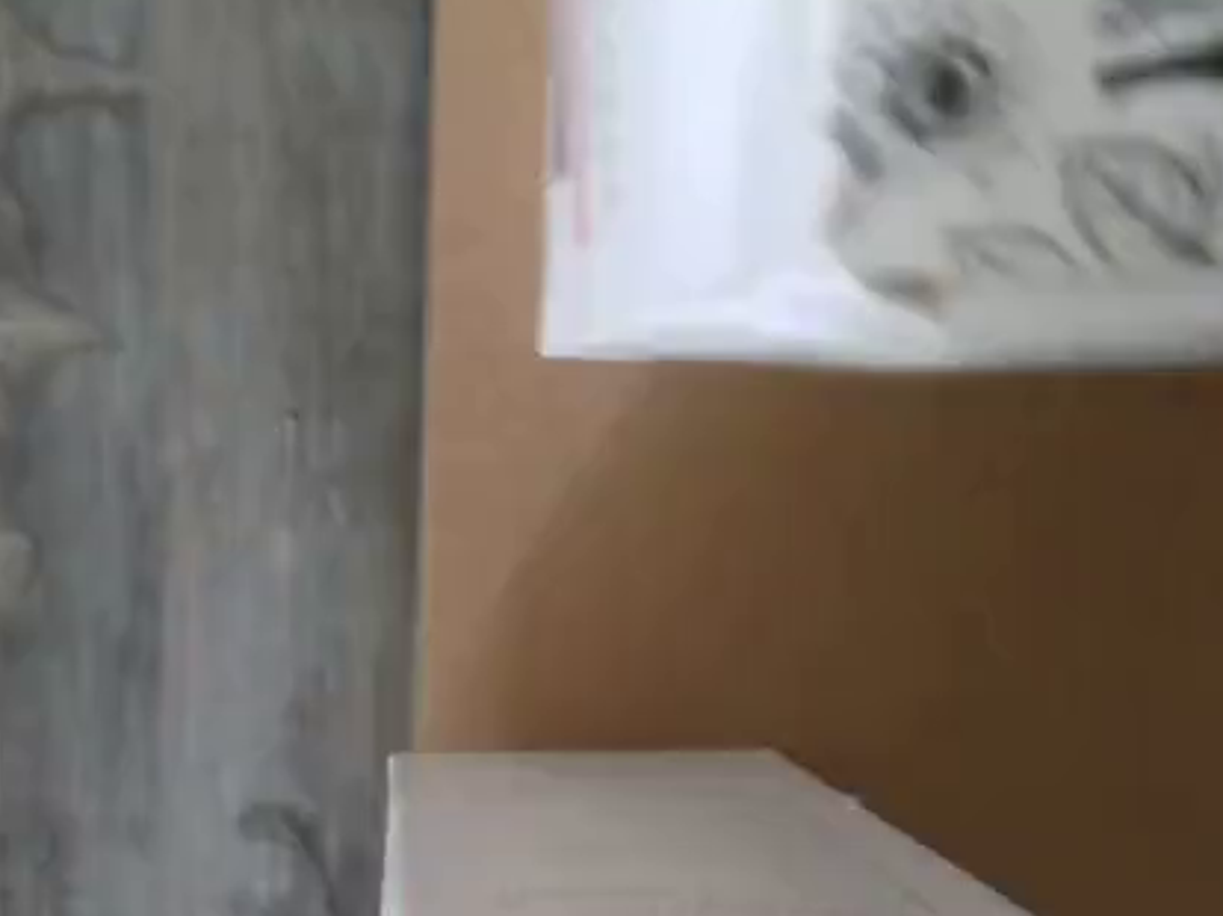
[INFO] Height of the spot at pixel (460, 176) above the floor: 6.9 centimetres
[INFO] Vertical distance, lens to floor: 37.6 centimetres
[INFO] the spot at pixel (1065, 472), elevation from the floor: 7.8 centimetres
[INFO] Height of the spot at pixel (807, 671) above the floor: 7.4 centimetres
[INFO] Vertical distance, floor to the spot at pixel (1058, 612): 7.8 centimetres
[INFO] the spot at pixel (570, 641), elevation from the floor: 7.2 centimetres
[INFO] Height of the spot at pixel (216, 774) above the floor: 0.0 centimetres
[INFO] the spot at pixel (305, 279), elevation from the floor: 0.0 centimetres
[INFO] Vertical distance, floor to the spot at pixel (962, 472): 7.6 centimetres
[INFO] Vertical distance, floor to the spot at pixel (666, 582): 7.3 centimetres
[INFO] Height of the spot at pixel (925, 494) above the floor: 7.6 centimetres
